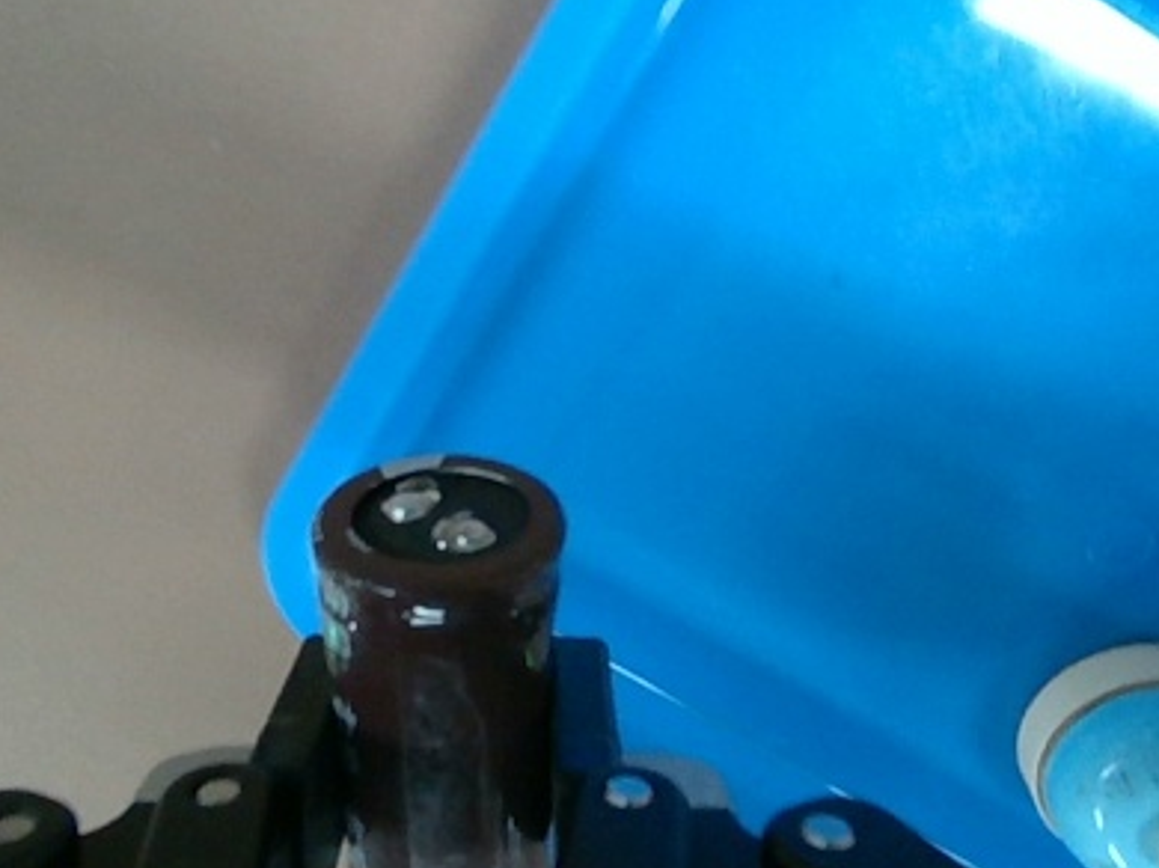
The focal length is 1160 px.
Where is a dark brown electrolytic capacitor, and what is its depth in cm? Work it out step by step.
Position in the image: (438, 548)
Edge pixels: (343, 720), (545, 720)
Apparent size = 545 - 343 = 202 px
True size ≈ 2.4 cm
Depth = focal length · true size / apparent size = 1160 · 2.4 / 202 = 13.8 cm
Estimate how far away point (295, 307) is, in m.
0.305
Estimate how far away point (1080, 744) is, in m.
0.294
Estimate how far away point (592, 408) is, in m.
0.300
